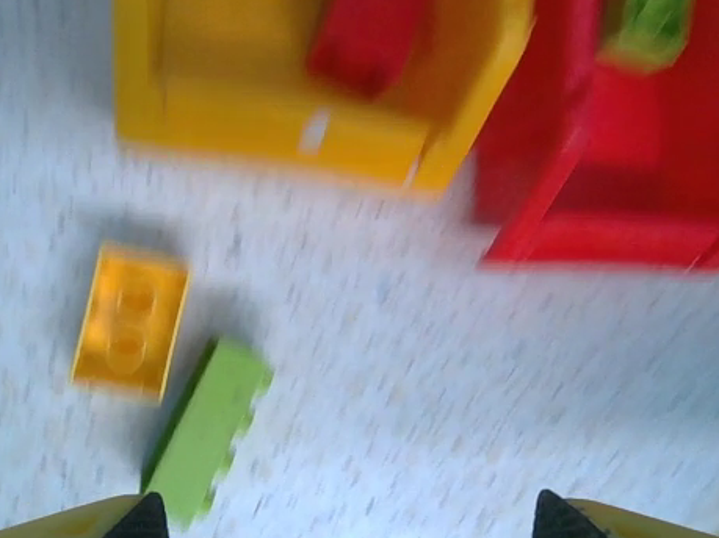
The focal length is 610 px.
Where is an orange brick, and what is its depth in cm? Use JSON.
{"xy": [132, 322], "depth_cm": 21.1}
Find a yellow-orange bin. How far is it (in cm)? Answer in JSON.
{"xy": [267, 124], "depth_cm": 20.3}
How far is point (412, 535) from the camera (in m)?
0.27
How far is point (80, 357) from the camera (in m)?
0.21
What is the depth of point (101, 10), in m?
0.22
